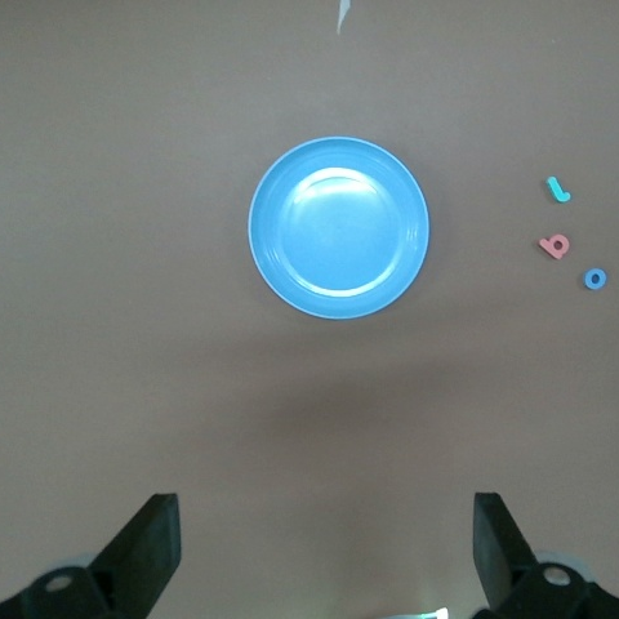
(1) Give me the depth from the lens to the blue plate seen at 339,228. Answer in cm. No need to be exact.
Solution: Approximately 57 cm
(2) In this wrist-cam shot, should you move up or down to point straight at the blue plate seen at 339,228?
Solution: Up
